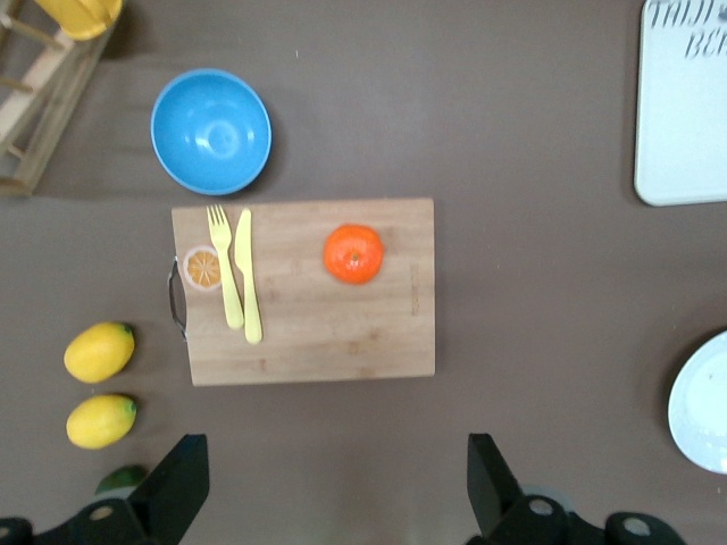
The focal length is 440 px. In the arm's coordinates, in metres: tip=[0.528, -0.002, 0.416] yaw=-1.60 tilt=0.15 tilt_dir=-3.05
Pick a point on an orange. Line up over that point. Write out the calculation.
Orange: pixel (353, 252)
Going straight down, the gripper lands at: (352, 258)
Error right in the picture ~ 0.002 m
Error up in the picture ~ 0.007 m
Picture right, in the arm's axes = (cos(yaw), sin(yaw)) = (cos(-1.60), sin(-1.60)) = (-0.029, -1.000)
Picture up, in the arm's axes = (-sin(yaw), cos(yaw)) = (1.000, -0.029)
Move = error right * picture right + error up * picture up = 0.002 * (-0.029, -1.000) + 0.007 * (1.000, -0.029) = (0.007, -0.002) m
Target = tip + move = (0.528, -0.002) + (0.007, -0.002) = (0.535, -0.004) m
Length of the move = sqrt(0.007**2 + (-0.002)**2) = 0.007 m
Already lined up (within 0.02 m)? 0.007 < 0.02, so yes
